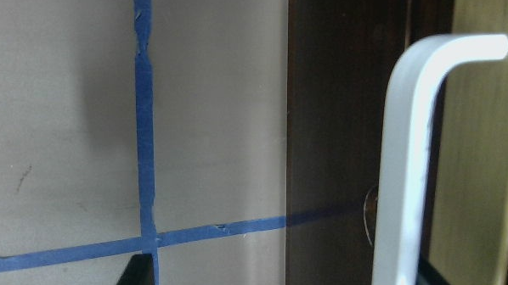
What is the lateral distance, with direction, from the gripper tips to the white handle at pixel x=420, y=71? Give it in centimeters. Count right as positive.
+4.4
